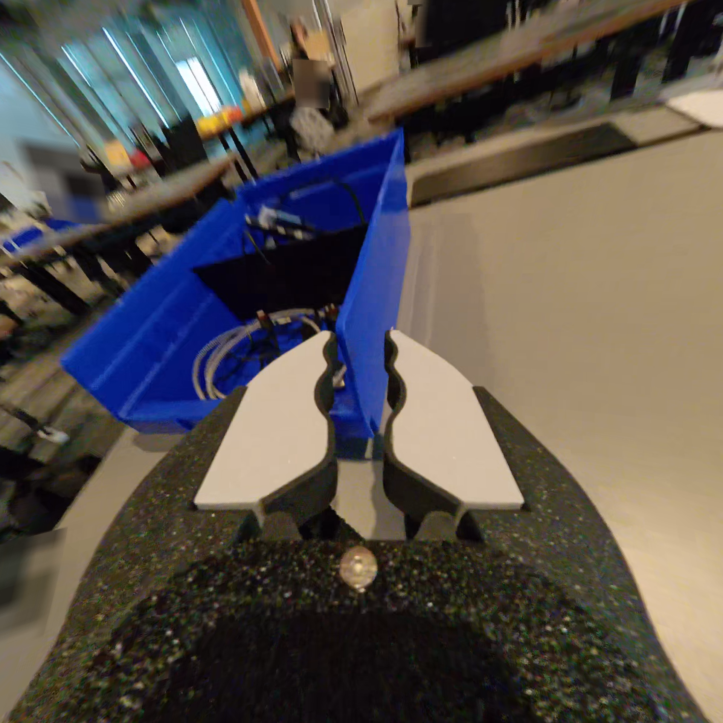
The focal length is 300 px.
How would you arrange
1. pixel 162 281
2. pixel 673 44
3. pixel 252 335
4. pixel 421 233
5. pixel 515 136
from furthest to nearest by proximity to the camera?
pixel 673 44
pixel 515 136
pixel 421 233
pixel 252 335
pixel 162 281

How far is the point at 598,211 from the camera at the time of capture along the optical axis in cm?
28.4

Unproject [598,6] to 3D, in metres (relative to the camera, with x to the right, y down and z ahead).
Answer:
(0.970, -1.454, 1.243)

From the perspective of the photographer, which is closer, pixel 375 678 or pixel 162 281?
pixel 375 678

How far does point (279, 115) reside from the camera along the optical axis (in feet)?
11.522

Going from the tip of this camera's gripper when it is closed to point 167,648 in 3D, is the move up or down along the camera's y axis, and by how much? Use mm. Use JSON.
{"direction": "down", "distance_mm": 49}

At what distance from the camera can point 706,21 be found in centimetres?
118.7

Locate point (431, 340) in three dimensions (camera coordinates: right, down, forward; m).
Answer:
(0.057, -0.017, 0.249)

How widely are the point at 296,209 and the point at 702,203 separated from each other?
1.259 ft

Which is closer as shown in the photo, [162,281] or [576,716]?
[576,716]

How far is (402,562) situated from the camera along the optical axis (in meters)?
0.051

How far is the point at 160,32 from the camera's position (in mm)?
4915

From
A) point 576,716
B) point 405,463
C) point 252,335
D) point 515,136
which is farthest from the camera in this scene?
point 515,136

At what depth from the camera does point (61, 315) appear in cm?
333.5

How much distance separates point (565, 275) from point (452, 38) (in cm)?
314.4

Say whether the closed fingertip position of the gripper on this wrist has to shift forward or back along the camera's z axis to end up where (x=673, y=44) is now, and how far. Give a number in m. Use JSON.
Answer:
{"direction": "forward", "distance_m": 1.162}

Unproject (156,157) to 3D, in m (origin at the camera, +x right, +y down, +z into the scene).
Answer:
(-2.119, -2.104, 3.129)

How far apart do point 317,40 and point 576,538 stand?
20.747 ft

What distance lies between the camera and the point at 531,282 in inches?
9.95

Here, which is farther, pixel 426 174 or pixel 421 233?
pixel 426 174

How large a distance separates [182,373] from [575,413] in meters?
0.306

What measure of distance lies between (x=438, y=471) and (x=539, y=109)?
12.533 ft

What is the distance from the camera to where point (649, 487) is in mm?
142

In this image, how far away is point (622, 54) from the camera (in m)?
1.114

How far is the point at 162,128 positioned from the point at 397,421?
10.639 ft

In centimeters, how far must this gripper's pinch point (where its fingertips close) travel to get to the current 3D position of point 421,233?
27.5

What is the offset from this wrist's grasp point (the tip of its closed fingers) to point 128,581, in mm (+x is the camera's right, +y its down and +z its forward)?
(-39, 47, -93)
